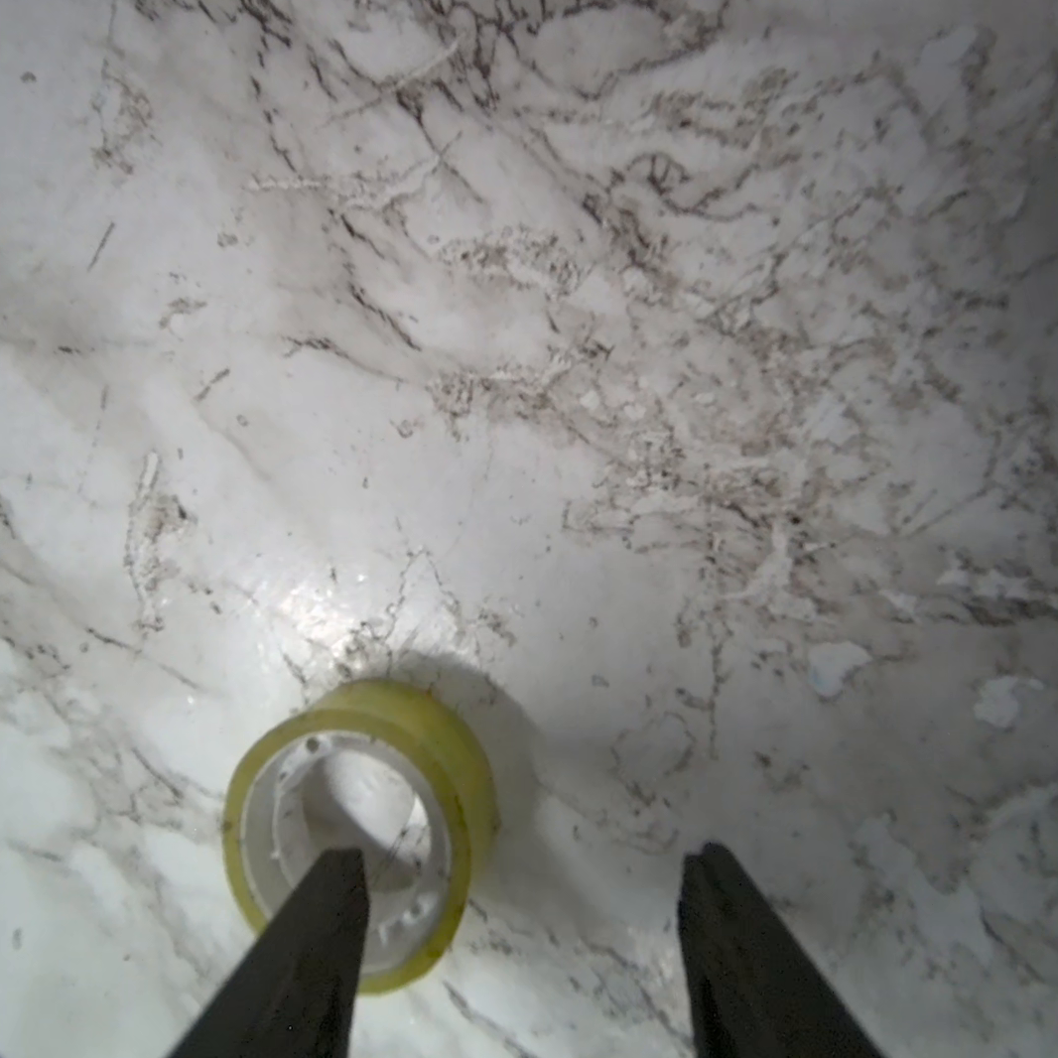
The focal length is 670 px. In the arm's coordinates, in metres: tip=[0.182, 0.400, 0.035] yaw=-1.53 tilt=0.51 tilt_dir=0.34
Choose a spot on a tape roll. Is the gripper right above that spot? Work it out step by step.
Tape roll: pixel (319, 781)
Going straight down, the gripper lands at: (551, 829)
Gap right in the picture ~ -0.043 m
Gap up in the picture ~ 0.006 m
Picture right, in the arm's axes = (cos(yaw), sin(yaw)) = (cos(-1.53), sin(-1.53)) = (0.041, -0.999)
Picture up, in the arm's axes = (-sin(yaw), cos(yaw)) = (0.999, 0.041)
Move = gap right * picture right + gap up * picture up = -0.043 * (0.041, -0.999) + 0.006 * (0.999, 0.041) = (0.004, 0.043) m
Target = tip + move = (0.182, 0.400) + (0.004, 0.043) = (0.186, 0.443) m
Distance to move = sqrt(0.004**2 + 0.043**2) = 0.043 m
Lined up (within 0.02 m)? 0.043 >= 0.02, so no
